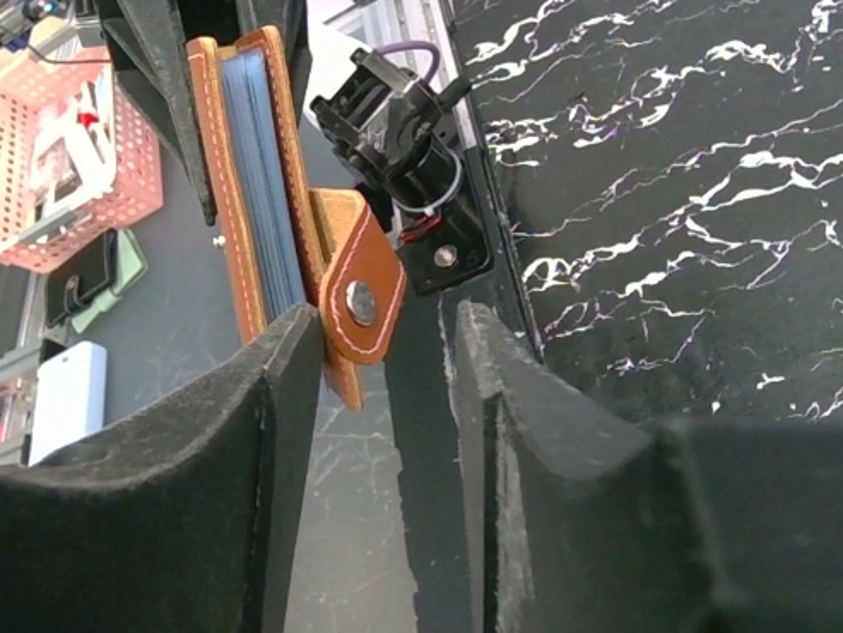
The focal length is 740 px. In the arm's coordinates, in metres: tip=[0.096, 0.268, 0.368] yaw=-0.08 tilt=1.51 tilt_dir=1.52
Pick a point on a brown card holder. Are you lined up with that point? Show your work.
Brown card holder: pixel (344, 248)
Spot straight below the gripper: (715, 594)
Gap right in the picture ≈ -0.012 m
Gap up in the picture ≈ 0.022 m
Picture right, in the arm's axes = (cos(yaw), sin(yaw)) = (cos(-0.08), sin(-0.08)) = (0.997, -0.080)
Picture up, in the arm's axes = (-sin(yaw), cos(yaw)) = (0.080, 0.997)
Move = gap right · picture right + gap up · picture up = -0.012 · (0.997, -0.080) + 0.022 · (0.080, 0.997) = (-0.010, 0.023) m
New position = tip + move = (0.096, 0.268) + (-0.010, 0.023) = (0.086, 0.291) m
Length of the move = √((-0.010)² + 0.023²) = 0.025 m
Lined up (within 0.02 m)? 0.025 ≥ 0.02, so no
